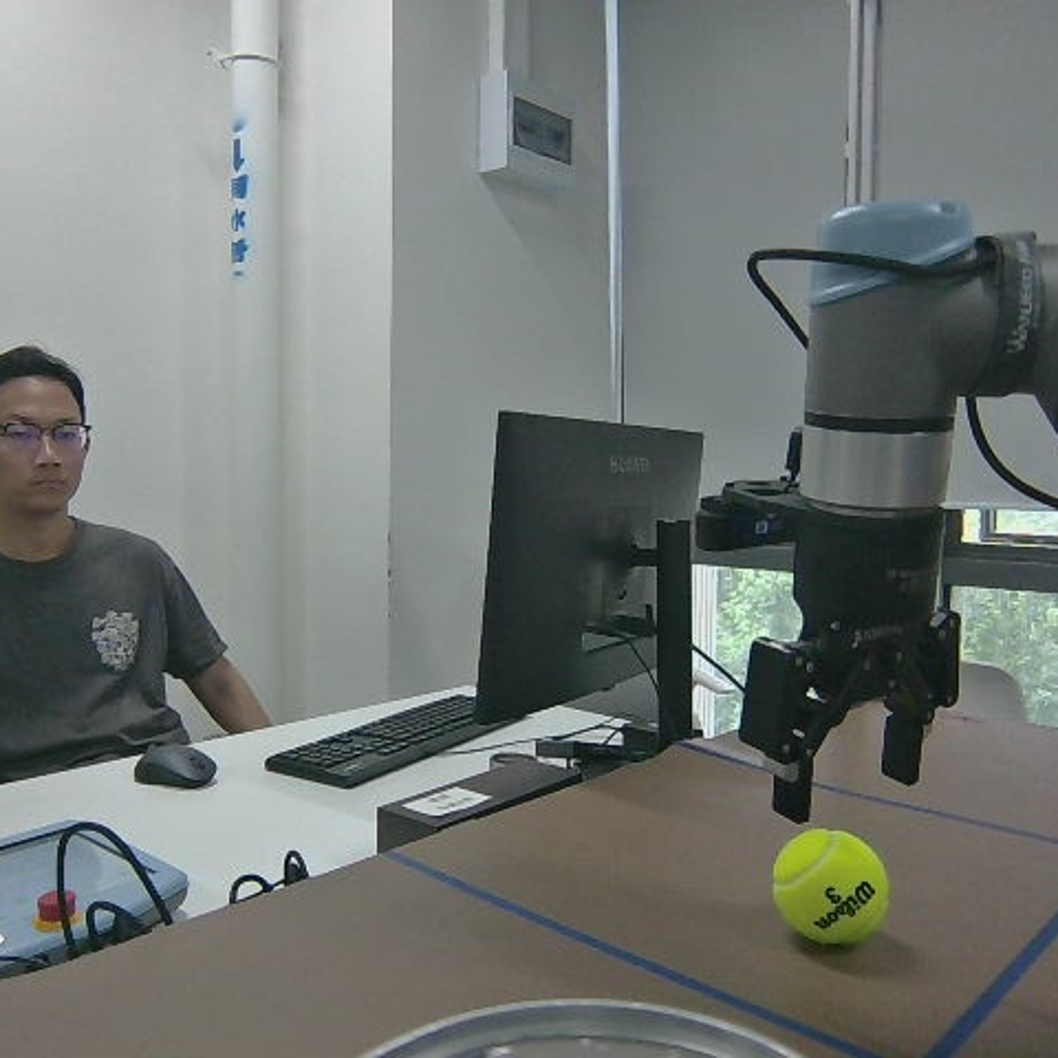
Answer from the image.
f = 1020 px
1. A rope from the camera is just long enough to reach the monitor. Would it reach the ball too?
yes
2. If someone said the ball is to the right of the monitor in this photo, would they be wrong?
no
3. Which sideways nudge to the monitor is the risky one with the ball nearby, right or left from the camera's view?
right
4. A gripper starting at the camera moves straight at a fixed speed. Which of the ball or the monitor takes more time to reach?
the monitor
